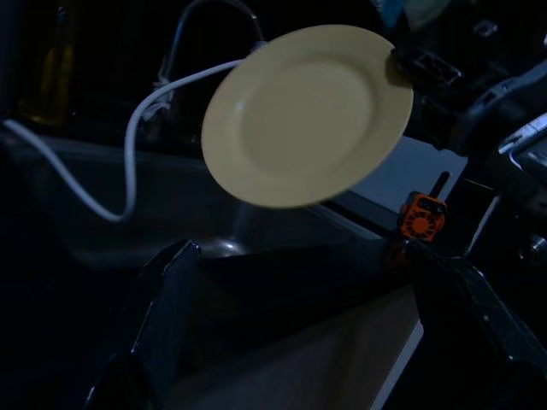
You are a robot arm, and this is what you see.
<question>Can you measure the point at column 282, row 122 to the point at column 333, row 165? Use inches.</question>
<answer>Roughly 3.1 inches in a straight line.</answer>
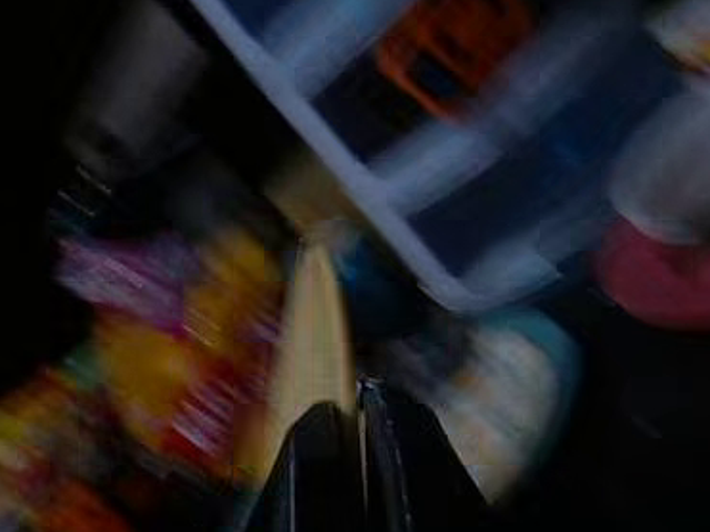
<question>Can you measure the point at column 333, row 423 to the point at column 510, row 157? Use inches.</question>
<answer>Roughly 18.6 inches in a straight line.</answer>
